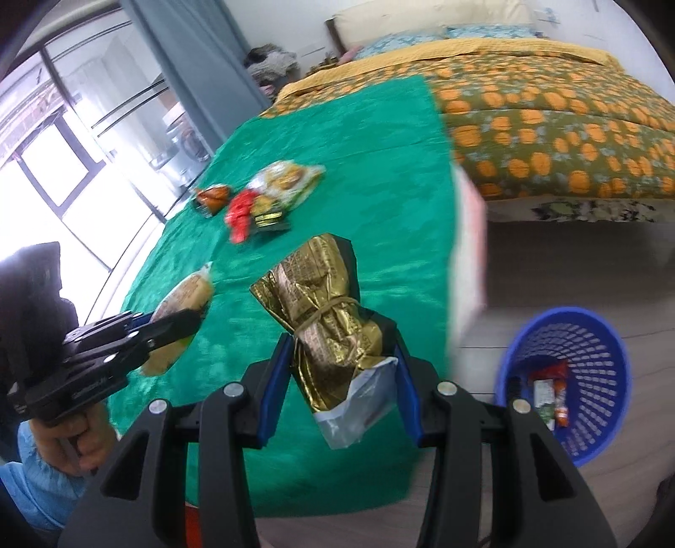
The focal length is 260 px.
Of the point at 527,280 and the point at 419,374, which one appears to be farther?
the point at 527,280

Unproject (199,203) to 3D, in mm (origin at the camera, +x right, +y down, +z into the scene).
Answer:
(-264, -143, 432)

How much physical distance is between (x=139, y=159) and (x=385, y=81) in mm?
3012

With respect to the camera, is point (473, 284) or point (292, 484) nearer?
point (292, 484)

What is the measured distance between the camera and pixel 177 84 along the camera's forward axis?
3.714 feet

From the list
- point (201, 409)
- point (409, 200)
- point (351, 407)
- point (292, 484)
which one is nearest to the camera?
point (201, 409)

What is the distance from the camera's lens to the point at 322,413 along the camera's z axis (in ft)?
0.29

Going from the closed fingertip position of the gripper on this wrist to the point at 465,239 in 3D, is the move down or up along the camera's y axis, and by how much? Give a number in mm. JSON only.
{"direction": "up", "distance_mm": 69}

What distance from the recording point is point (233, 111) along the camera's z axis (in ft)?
4.93

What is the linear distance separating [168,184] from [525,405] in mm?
3458

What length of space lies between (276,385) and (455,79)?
29.22 inches

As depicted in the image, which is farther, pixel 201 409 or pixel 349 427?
pixel 349 427

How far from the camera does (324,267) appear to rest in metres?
0.12

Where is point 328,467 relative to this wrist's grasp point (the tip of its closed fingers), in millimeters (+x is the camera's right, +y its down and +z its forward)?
(-7, 85, 6)

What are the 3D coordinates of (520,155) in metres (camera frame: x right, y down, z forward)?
(0.325, -0.220, 0.338)

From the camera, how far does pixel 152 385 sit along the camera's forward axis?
236 mm

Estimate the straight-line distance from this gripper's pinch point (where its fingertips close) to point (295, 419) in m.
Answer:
0.08

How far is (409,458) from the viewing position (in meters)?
0.12

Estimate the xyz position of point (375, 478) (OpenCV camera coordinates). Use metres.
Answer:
(0.023, 0.123, 0.124)

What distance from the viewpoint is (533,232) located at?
644 mm

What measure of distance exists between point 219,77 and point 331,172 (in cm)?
182.9

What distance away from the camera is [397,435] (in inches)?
5.29

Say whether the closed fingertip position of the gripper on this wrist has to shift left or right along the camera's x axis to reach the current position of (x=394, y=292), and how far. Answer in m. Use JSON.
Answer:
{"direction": "right", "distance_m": 0.041}

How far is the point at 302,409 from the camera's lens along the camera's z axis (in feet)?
0.54

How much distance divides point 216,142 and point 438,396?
201.9 cm

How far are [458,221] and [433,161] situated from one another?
0.12 metres

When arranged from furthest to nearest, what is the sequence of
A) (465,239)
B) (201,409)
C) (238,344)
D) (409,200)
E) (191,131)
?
1. (191,131)
2. (409,200)
3. (238,344)
4. (465,239)
5. (201,409)
